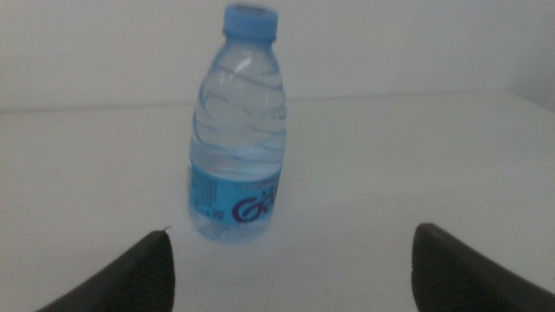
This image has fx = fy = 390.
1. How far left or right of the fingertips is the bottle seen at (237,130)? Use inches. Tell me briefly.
Best guess: 1.1 in left.
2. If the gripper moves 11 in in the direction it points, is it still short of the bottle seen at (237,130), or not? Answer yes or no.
no
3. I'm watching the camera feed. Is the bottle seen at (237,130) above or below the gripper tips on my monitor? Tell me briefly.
The bottle seen at (237,130) appears above the gripper tips in the photo.
